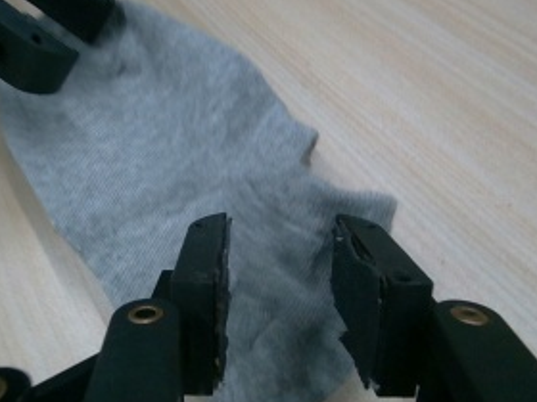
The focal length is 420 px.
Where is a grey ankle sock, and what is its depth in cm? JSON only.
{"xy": [165, 142], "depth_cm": 14.8}
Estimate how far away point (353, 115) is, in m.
0.155
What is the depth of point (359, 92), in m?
0.159
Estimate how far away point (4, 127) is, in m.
0.162
